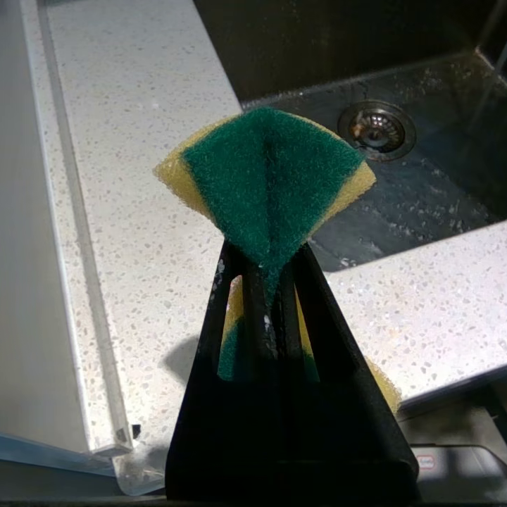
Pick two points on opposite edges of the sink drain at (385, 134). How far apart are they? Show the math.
Real size ≈ 11.7 cm
Edge pixels: (349, 106), (408, 152)
Size in pixels = √((408 − 349)² + (152 − 106)²) = 75 px
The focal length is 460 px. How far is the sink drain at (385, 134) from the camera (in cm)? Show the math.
Depth = focal length × real size ÷ size in pixels = 460 × 11.7 ÷ 75 = 71.8 cm
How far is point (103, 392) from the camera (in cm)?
27.6
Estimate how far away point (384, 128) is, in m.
0.699
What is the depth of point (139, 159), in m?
0.397
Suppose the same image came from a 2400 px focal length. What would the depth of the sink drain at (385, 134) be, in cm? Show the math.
Depth = focal length × real size ÷ size in pixels = 2400 × 11.7 ÷ 75 = 374.4 cm
